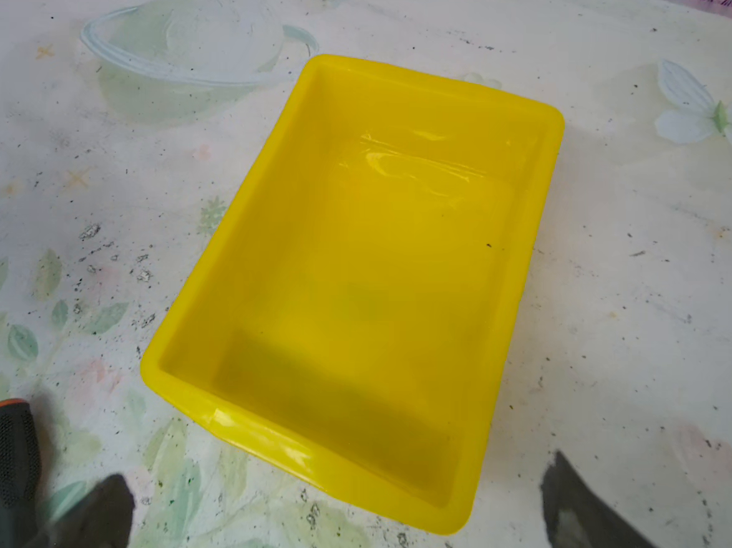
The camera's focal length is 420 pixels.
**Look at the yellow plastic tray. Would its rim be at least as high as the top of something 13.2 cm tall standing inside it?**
no

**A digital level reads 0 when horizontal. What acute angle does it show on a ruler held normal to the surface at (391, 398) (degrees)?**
90°

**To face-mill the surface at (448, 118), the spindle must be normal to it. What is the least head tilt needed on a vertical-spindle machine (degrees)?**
90°

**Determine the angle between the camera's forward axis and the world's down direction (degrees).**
23°

